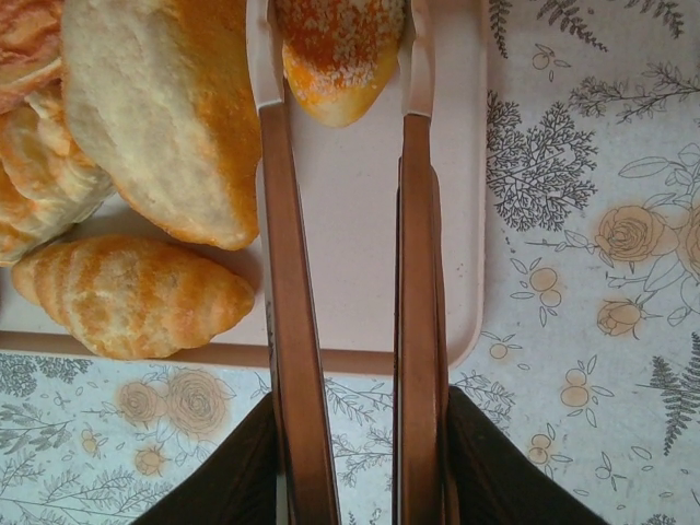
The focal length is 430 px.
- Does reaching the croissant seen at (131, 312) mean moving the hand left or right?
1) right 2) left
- 2) left
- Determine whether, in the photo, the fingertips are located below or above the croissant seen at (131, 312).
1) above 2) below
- 2) below
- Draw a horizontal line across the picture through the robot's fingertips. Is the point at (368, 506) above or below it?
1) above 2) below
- 2) below
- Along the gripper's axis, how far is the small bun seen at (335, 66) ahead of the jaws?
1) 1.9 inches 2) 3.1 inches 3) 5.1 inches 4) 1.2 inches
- 2) 3.1 inches
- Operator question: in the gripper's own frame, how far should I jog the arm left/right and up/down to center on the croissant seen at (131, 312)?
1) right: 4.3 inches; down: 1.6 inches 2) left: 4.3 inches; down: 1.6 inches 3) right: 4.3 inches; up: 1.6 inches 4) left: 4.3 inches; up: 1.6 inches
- 2) left: 4.3 inches; down: 1.6 inches
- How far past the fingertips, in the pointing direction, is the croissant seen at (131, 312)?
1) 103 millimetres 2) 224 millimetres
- 1) 103 millimetres
